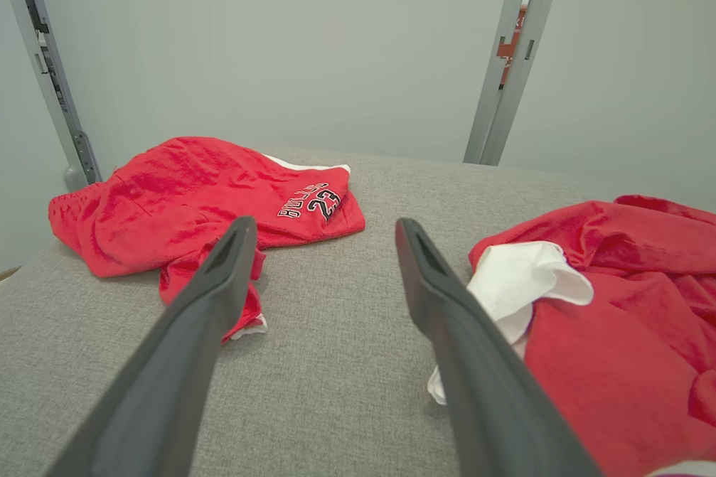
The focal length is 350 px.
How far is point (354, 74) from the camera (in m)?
0.709
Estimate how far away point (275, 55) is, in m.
0.715
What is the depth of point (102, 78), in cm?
81.0
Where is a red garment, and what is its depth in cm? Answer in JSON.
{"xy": [145, 222], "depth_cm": 28.5}
